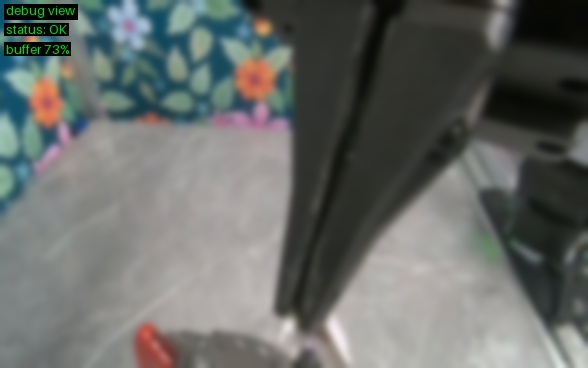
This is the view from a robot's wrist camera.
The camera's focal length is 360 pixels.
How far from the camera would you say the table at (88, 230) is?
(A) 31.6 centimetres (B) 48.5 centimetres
(B) 48.5 centimetres
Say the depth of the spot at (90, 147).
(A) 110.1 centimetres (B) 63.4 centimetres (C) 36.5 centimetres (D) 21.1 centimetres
(B) 63.4 centimetres
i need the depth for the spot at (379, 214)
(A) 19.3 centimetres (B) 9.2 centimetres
(B) 9.2 centimetres
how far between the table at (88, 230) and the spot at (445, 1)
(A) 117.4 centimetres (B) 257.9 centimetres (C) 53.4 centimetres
(C) 53.4 centimetres
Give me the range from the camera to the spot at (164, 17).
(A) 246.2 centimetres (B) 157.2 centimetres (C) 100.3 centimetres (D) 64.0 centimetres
(D) 64.0 centimetres
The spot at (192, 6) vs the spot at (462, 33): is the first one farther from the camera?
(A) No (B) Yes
(B) Yes
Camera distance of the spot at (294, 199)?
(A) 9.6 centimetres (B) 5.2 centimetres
(A) 9.6 centimetres
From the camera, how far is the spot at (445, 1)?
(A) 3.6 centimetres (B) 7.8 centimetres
(B) 7.8 centimetres
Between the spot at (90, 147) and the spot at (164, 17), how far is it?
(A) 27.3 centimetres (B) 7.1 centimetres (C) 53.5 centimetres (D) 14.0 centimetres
(A) 27.3 centimetres
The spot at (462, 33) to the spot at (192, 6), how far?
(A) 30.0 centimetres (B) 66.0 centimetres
(B) 66.0 centimetres
